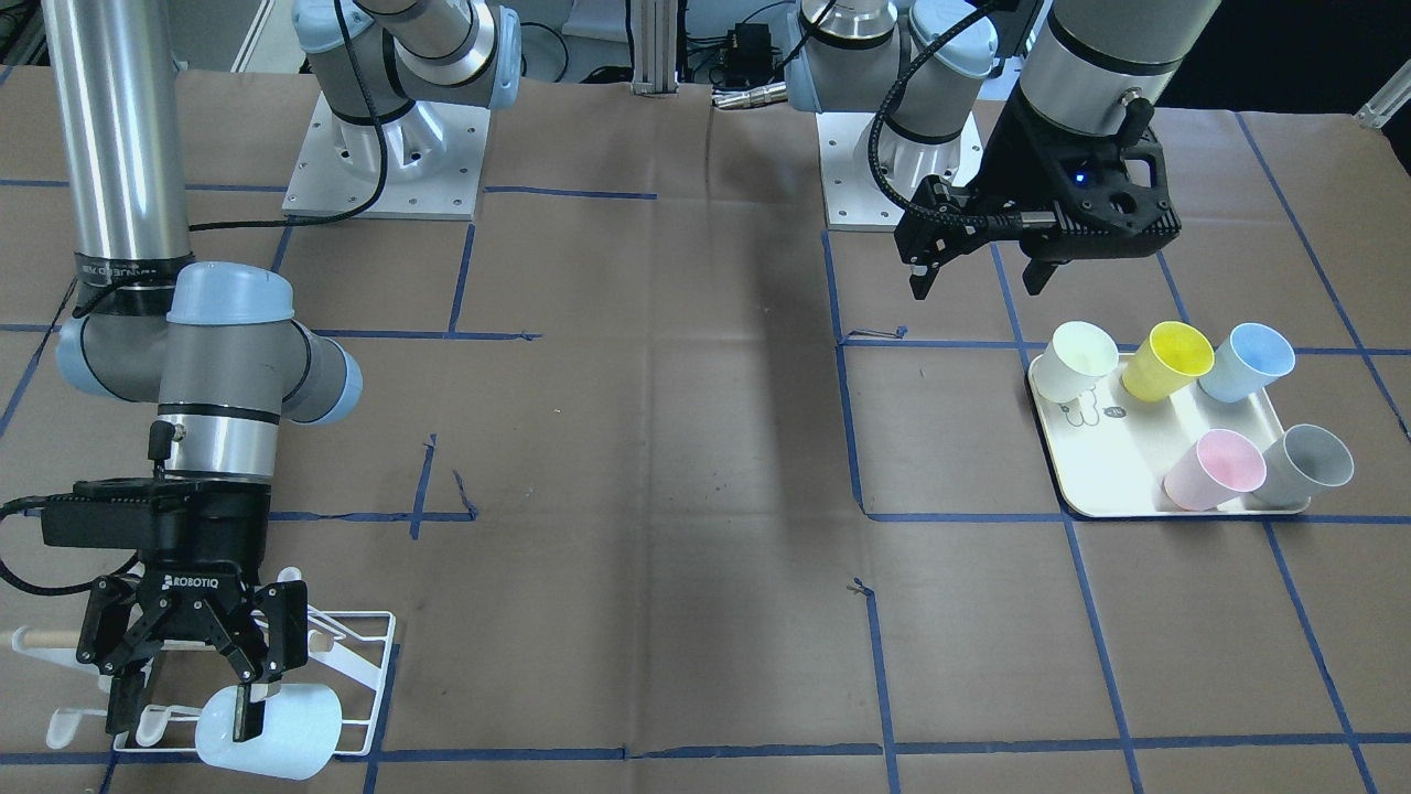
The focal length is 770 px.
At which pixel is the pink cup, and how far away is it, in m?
(1224, 465), 0.873 m
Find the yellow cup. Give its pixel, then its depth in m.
(1172, 356), 0.937 m
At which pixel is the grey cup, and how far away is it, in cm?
(1305, 460), 88.0 cm
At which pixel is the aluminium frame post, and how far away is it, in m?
(654, 22), 1.090 m
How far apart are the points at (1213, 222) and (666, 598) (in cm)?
97.4
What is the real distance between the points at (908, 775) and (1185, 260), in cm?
81.5
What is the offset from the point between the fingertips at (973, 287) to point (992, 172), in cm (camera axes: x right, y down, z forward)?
-2.6, -5.6, -11.1
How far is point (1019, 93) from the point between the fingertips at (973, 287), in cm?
17.5
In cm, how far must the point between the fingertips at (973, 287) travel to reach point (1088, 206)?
18.2
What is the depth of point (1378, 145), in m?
1.22
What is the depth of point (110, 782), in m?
0.70
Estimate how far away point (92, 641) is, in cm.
51.4
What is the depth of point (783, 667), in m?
0.78
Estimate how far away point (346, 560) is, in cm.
81.3
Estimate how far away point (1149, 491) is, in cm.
89.8
